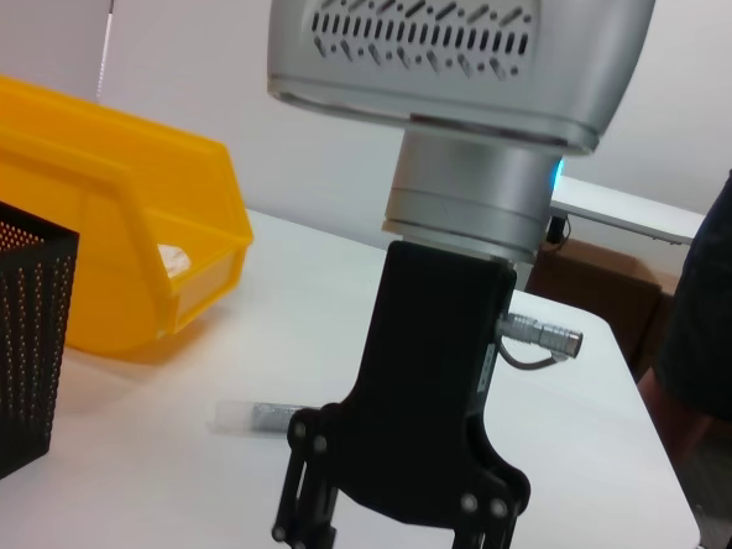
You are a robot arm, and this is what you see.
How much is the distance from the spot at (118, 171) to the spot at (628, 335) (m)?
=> Estimated: 2.391 m.
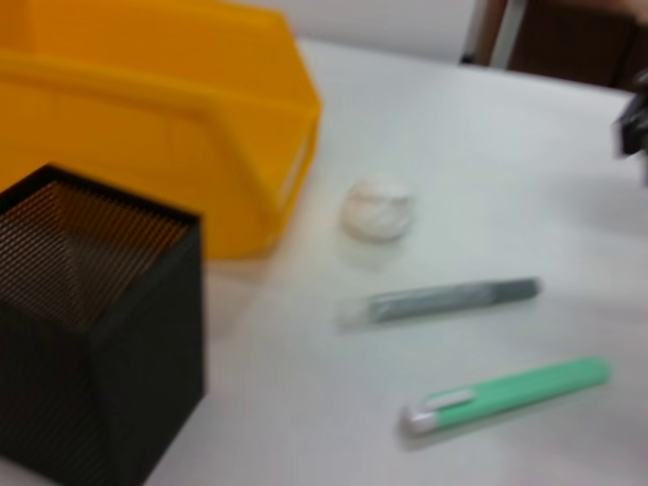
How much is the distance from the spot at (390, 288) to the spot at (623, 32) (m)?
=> Estimated: 2.277 m.
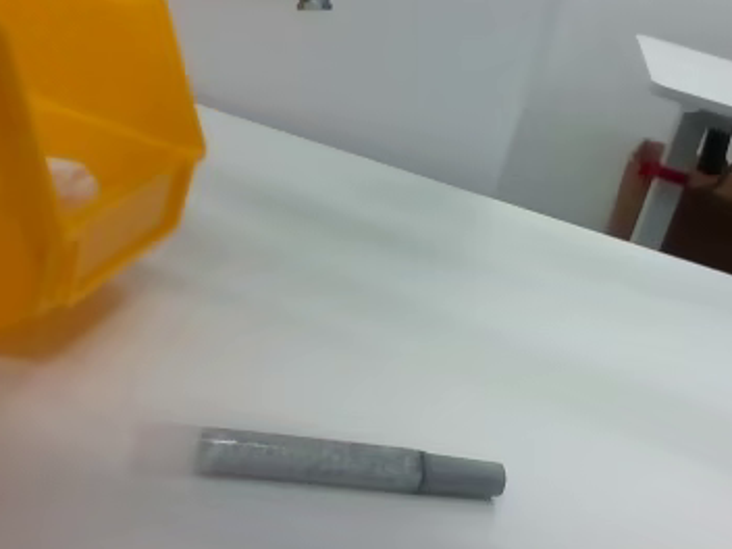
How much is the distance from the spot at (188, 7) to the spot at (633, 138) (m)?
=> Estimated: 2.117 m.
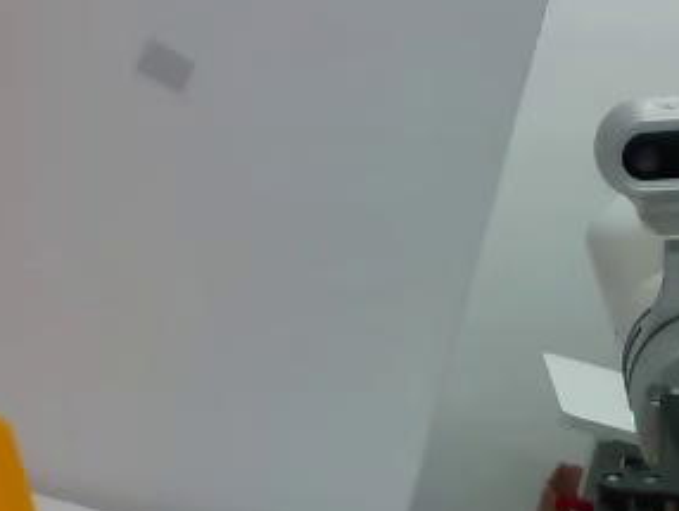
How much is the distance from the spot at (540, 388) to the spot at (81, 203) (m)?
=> Estimated: 2.104 m.
